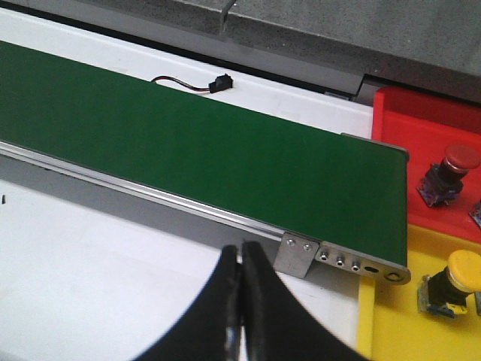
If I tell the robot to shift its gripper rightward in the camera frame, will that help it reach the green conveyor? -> yes
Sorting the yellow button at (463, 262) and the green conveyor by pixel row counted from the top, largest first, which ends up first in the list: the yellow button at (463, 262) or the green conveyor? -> the yellow button
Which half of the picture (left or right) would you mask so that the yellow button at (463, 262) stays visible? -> left
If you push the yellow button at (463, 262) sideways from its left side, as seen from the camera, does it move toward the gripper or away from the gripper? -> away from the gripper
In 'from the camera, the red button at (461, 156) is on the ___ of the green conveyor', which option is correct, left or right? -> right
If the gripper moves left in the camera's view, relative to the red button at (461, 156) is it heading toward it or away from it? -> away from it
